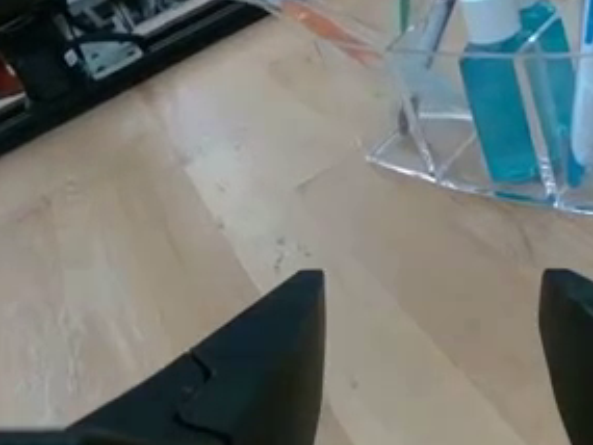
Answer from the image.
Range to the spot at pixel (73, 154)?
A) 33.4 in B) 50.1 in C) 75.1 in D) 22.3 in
D
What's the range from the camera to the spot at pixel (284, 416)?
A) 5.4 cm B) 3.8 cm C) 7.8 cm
C
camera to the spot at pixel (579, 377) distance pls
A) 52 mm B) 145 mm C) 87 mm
C
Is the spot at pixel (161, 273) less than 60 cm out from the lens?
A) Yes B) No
A
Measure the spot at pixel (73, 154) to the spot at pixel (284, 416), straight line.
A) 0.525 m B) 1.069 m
A
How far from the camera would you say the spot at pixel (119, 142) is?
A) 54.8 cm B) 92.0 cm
A
